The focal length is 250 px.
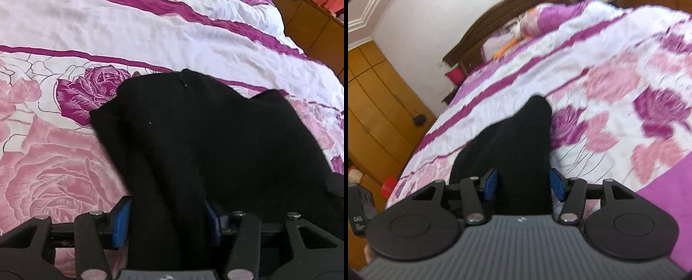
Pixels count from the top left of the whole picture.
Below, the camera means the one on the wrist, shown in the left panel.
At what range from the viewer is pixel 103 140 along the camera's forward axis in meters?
0.198

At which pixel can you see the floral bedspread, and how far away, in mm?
(3,142), 161 mm

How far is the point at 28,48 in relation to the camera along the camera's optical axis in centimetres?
25.7

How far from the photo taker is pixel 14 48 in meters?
0.247

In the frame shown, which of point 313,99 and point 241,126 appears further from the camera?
point 313,99

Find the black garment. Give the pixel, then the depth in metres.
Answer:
(202, 142), 0.198 metres

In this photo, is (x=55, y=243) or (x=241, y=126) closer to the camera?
(x=55, y=243)

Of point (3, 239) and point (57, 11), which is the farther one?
point (57, 11)

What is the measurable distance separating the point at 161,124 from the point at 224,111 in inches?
2.75

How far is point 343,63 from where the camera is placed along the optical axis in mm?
1418

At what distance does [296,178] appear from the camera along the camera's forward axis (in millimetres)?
190

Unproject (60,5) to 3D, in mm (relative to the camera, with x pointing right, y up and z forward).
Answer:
(-181, 221, 334)

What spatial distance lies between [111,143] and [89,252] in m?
0.132

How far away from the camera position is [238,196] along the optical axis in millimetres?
179

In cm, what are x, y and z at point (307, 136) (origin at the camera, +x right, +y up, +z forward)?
(13.7, 0.3, 22.4)

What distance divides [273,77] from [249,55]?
0.066m

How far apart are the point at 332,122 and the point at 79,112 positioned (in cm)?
53.4

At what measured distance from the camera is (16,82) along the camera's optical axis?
0.691ft

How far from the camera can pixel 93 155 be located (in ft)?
0.621
